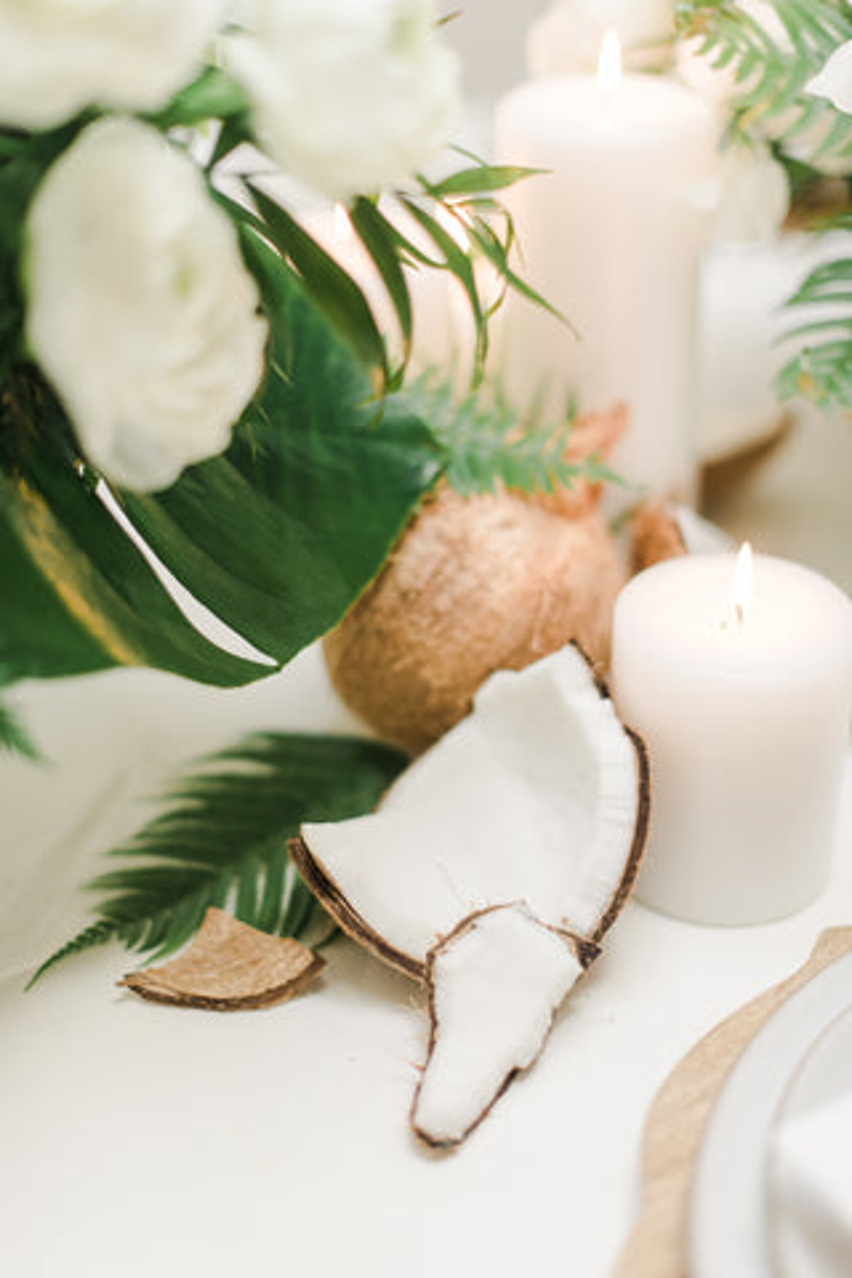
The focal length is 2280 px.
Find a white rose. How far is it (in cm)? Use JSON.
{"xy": [139, 304], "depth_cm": 51.7}
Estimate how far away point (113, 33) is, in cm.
50.4
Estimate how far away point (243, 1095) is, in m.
0.61
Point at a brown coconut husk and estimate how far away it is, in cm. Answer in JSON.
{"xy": [480, 600], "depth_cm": 69.7}
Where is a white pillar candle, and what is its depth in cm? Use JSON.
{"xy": [613, 256], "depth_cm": 76.6}
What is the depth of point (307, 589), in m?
0.64
